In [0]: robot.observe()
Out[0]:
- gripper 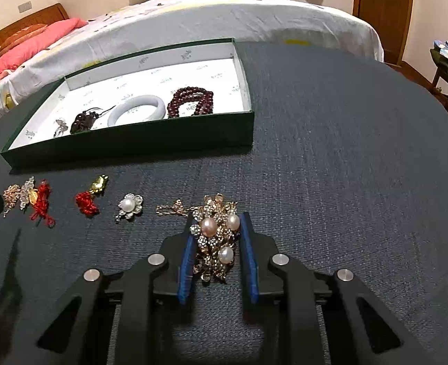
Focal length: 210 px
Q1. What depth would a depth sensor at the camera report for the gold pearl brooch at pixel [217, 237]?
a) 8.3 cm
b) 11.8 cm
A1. b) 11.8 cm

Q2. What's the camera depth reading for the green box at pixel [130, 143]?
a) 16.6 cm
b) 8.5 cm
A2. a) 16.6 cm

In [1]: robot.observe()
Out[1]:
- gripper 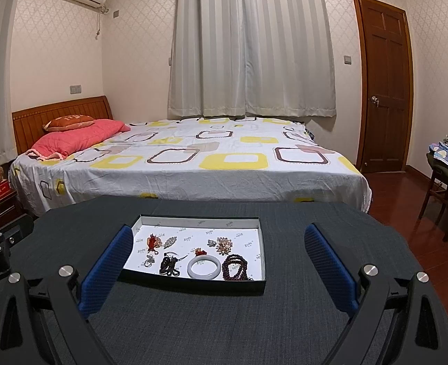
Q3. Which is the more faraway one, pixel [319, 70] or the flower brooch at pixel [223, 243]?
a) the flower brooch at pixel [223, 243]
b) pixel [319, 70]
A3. b) pixel [319, 70]

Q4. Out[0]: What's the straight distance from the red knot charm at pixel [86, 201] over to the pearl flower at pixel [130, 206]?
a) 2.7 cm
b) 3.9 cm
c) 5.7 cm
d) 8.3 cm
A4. b) 3.9 cm

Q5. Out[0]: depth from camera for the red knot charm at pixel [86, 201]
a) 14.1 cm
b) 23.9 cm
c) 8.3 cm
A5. a) 14.1 cm

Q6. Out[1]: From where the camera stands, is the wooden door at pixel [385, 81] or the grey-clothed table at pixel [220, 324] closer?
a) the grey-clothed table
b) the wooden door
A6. a) the grey-clothed table

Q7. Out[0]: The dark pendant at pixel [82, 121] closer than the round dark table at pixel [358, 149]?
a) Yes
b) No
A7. b) No

